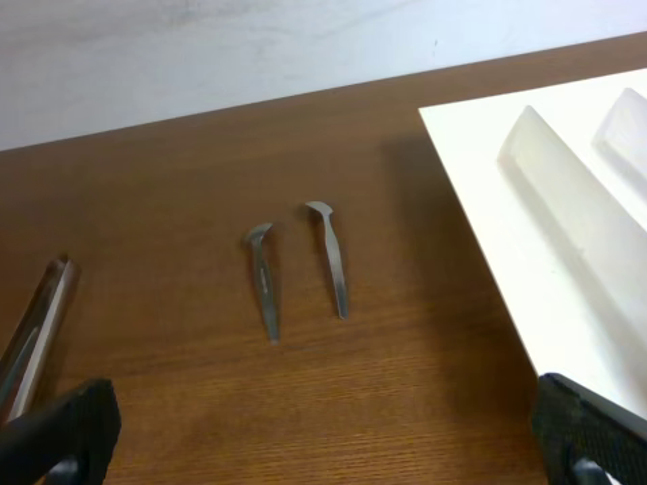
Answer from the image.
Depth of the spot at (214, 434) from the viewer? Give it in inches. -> Approximately 9.8 inches.
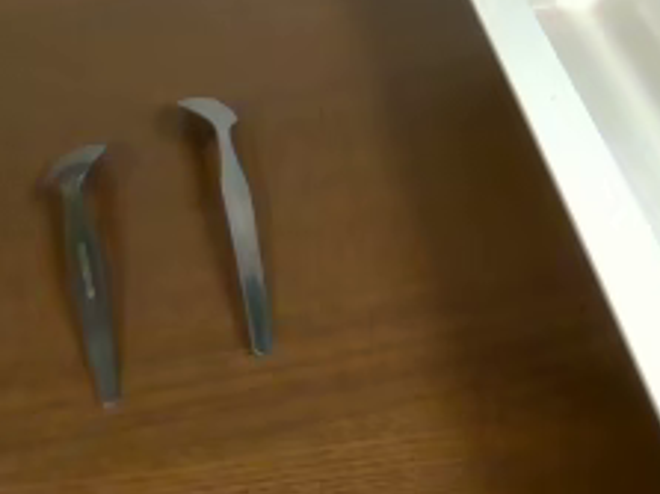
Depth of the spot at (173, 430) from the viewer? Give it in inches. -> Approximately 11.1 inches.
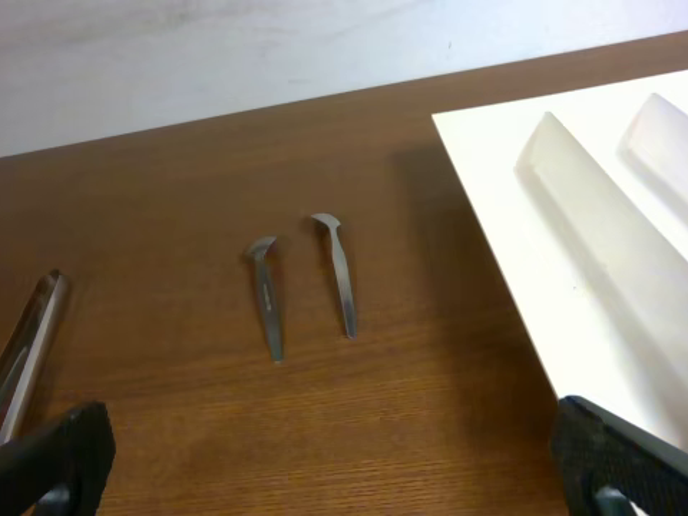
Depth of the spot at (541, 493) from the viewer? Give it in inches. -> Approximately 8.4 inches.
